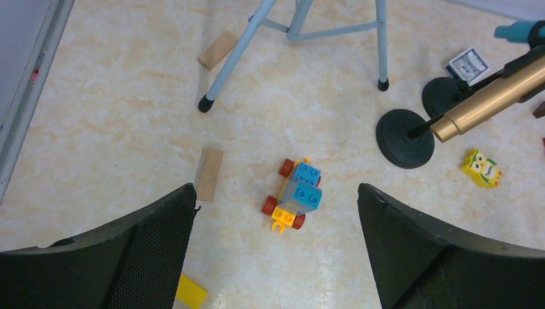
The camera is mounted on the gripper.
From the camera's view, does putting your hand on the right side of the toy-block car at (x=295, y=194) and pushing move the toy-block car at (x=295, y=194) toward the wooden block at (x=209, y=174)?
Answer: yes
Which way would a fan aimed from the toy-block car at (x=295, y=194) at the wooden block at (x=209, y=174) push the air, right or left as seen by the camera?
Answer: left
